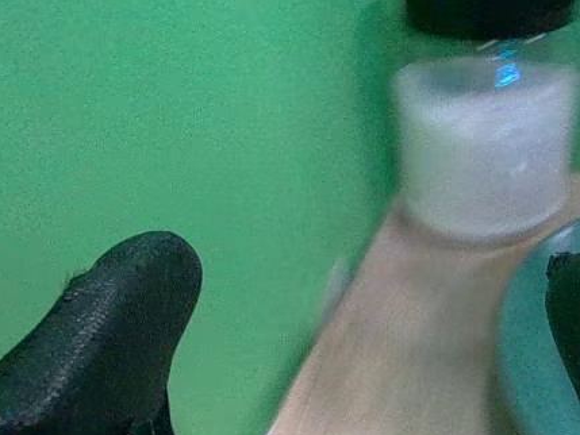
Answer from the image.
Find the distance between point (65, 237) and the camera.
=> 147 millimetres.
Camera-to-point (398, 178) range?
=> 359 millimetres.
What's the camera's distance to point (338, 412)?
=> 254 millimetres.
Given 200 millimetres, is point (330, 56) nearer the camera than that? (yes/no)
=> No.
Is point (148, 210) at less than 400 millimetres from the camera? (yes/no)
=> Yes.
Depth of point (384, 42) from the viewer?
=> 317 millimetres.
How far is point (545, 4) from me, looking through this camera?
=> 250 millimetres.
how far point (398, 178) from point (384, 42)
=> 89 millimetres.
